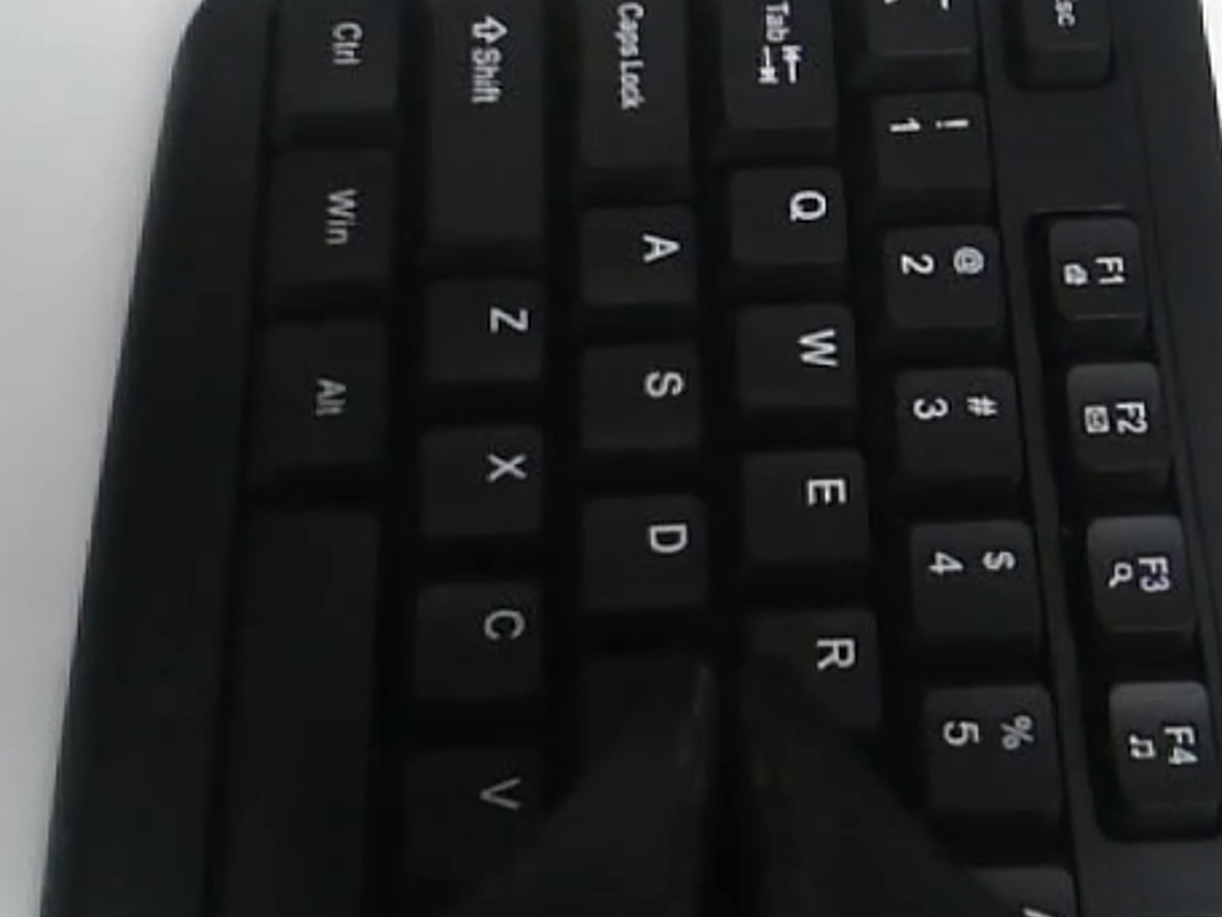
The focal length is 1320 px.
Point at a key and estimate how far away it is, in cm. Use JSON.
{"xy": [486, 30], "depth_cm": 17.3}
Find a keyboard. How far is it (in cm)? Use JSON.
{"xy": [617, 325], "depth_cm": 16.2}
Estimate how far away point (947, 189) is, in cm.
16.6
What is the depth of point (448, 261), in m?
0.17
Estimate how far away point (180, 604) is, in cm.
15.5
